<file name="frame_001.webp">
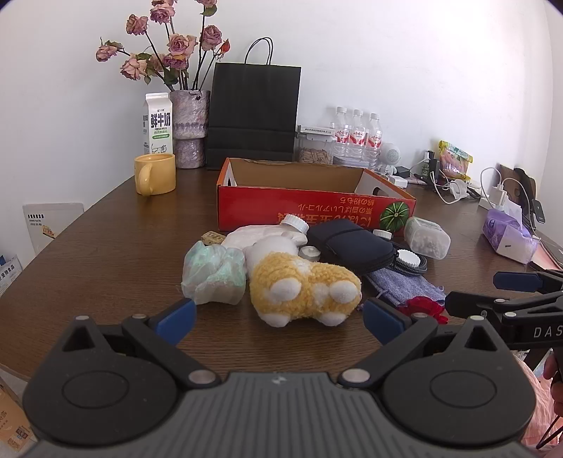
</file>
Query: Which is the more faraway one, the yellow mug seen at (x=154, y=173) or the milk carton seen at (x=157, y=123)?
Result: Looks like the milk carton.
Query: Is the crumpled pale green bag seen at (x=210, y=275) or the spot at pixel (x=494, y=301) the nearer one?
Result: Closer: the spot at pixel (x=494, y=301)
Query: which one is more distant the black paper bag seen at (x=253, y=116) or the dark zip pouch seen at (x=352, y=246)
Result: I think the black paper bag.
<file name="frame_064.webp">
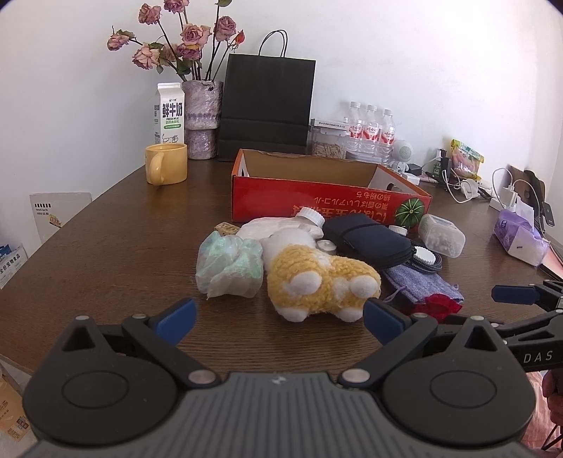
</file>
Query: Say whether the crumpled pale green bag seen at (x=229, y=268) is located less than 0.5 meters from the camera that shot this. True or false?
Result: True
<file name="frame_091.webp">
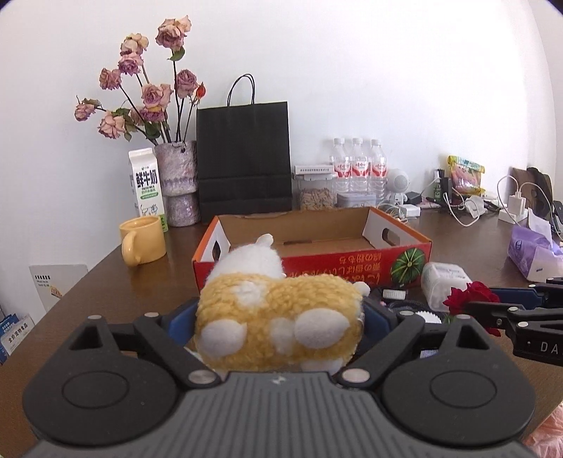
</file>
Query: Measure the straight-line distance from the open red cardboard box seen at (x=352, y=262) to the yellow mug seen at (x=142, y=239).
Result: They're about 0.392 meters apart.
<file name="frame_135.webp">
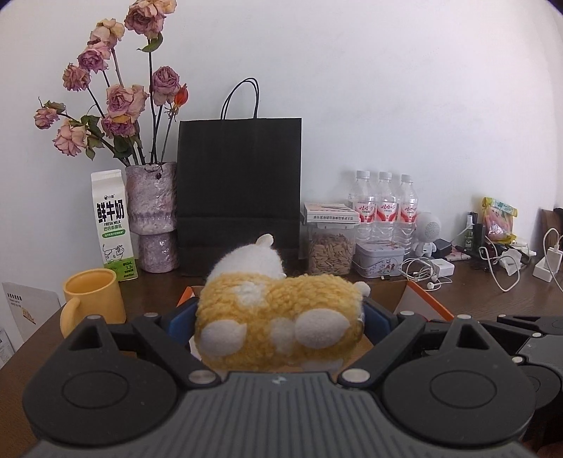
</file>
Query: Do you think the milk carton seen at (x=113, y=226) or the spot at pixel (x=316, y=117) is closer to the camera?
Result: The milk carton seen at (x=113, y=226) is nearer the lens.
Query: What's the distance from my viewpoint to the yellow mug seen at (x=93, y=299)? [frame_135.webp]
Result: It's 0.294 meters away.
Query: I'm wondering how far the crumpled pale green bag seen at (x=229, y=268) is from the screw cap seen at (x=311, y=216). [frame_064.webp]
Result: Looks like 0.167 meters.
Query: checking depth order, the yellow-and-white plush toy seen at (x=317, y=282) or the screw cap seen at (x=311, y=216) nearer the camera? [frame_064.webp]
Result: Going with the yellow-and-white plush toy.
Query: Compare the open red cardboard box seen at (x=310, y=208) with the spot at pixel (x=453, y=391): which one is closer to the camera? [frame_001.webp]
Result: The spot at pixel (x=453, y=391) sits closer.
